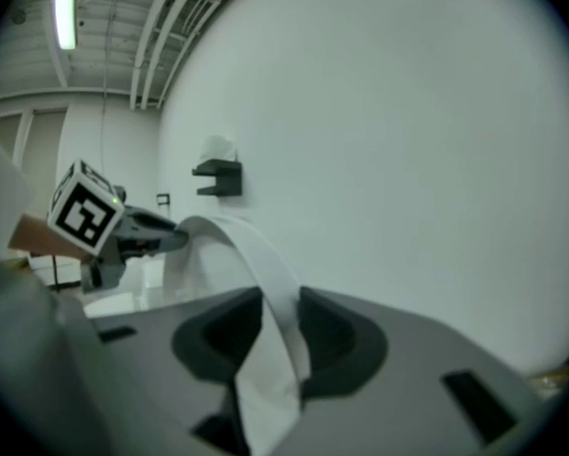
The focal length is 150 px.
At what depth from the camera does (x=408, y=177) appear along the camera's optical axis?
17.4 cm

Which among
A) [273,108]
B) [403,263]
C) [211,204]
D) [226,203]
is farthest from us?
[211,204]

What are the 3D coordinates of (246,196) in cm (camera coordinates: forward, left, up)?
(40.5, 10.6, 8.9)

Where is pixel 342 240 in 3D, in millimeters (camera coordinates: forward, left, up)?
(258, -103, -24)

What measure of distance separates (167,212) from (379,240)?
1.699 meters

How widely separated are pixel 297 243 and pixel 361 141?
0.758 ft

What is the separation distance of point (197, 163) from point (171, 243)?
602 millimetres

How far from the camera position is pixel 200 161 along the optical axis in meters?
0.387

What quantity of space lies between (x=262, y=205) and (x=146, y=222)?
0.835ft

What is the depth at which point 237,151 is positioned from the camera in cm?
40.2

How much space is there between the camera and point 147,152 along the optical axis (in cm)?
156.0

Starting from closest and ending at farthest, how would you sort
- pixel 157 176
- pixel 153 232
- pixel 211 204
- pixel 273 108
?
pixel 153 232 → pixel 273 108 → pixel 211 204 → pixel 157 176

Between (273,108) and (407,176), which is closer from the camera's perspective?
(407,176)

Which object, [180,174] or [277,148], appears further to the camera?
[180,174]

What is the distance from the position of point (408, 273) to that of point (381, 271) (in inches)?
1.70

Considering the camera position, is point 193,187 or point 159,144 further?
point 159,144

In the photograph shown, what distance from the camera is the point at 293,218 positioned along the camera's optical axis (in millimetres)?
317

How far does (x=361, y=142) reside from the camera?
20.4 cm

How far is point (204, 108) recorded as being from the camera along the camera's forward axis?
52.3cm

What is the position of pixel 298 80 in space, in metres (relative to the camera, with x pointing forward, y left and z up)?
(0.240, -0.033, 0.322)

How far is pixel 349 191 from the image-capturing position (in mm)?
235

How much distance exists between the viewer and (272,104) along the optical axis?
29.5 centimetres

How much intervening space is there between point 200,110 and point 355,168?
31.36 inches
